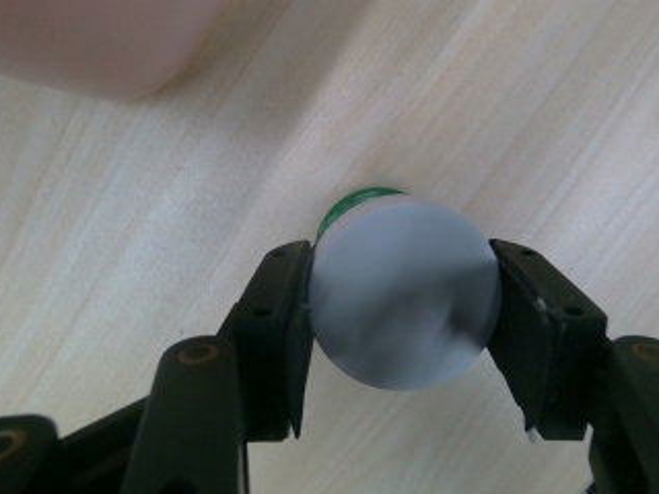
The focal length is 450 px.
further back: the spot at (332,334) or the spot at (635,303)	The spot at (635,303).
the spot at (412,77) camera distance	13.9 centimeters.
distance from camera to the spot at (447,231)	8.9 centimeters.
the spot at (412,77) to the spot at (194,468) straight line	12.5 centimeters.
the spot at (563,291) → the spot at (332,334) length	4.4 centimeters.
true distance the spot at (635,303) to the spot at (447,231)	11.4 centimeters.
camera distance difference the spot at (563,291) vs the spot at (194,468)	2.8 centimeters.
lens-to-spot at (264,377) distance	7.6 centimeters.
